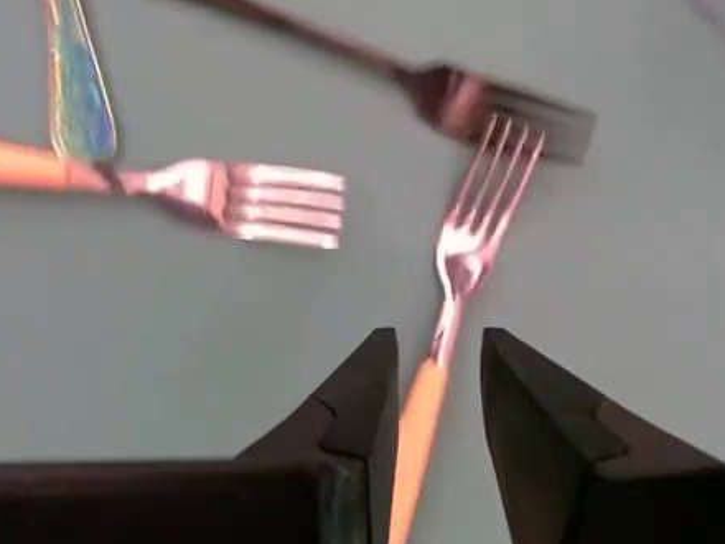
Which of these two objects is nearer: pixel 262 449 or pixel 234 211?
pixel 262 449

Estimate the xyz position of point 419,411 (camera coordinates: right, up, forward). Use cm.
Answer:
(2.1, -5.0, 19.3)

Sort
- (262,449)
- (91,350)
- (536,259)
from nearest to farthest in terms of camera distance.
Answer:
(262,449)
(91,350)
(536,259)

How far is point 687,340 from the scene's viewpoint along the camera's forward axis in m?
0.217

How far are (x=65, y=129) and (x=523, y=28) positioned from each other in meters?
0.171

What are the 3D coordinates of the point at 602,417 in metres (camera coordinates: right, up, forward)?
(0.030, -0.018, 0.066)

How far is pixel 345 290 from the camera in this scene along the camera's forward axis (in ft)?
0.646

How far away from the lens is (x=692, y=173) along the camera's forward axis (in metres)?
0.216

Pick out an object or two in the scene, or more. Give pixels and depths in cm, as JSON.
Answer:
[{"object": "orange-handled fork", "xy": [452, 328], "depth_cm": 20.0}]

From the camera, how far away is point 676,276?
0.708ft

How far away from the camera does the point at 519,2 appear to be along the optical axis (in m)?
0.206

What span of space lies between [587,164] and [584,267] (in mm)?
42

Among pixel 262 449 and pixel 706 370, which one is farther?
pixel 706 370

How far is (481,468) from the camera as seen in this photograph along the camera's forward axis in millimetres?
203

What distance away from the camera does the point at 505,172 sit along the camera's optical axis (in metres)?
0.204

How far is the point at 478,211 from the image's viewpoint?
0.202 meters

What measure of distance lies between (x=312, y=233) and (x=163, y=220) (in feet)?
0.168
